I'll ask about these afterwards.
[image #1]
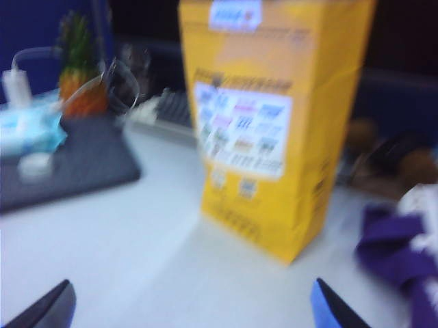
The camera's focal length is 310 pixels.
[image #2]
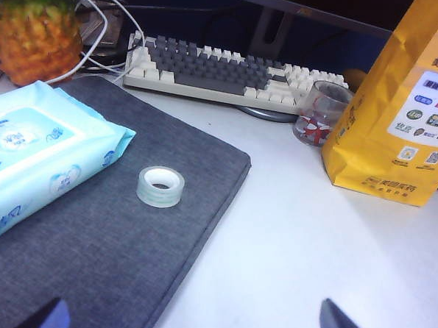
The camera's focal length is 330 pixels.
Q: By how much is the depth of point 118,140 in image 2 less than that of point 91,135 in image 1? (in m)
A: 0.261 m
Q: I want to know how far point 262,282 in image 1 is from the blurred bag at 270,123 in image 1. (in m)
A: 0.182 m
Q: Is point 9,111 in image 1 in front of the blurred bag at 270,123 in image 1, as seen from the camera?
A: Nope
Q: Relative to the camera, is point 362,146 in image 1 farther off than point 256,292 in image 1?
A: Yep
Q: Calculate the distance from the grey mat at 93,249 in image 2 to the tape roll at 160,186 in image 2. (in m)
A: 0.094 m
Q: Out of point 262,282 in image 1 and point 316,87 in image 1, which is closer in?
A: Point 316,87 in image 1
